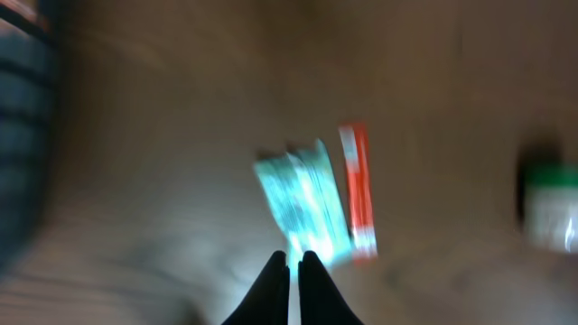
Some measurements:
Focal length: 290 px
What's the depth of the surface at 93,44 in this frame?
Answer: 11.5 inches
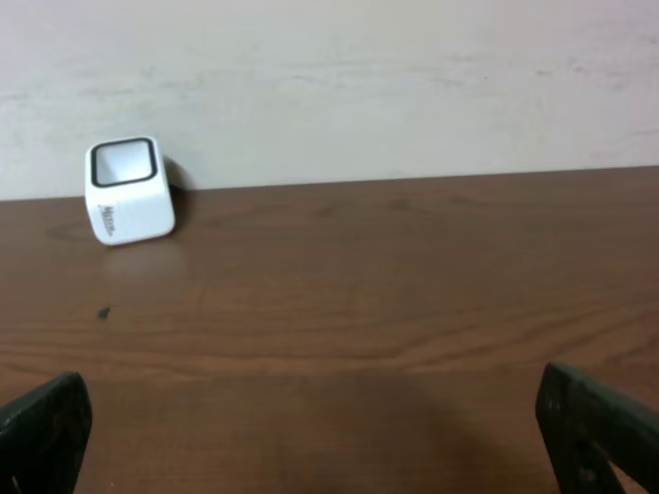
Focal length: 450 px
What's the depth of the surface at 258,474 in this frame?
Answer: 10.2 inches
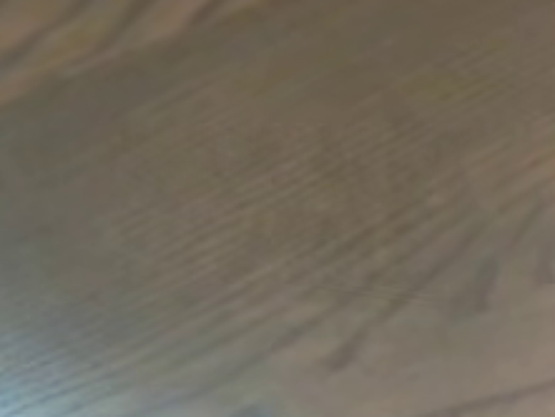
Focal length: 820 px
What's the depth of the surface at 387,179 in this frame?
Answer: 16.4 inches
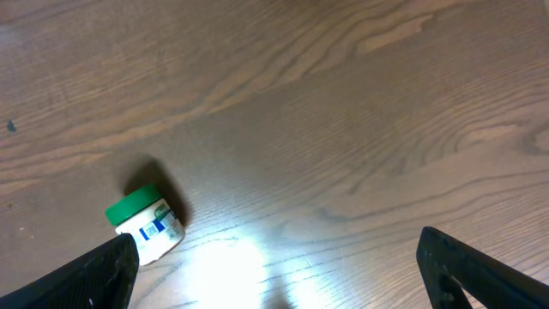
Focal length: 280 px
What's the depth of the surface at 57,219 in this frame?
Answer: 15.2 inches
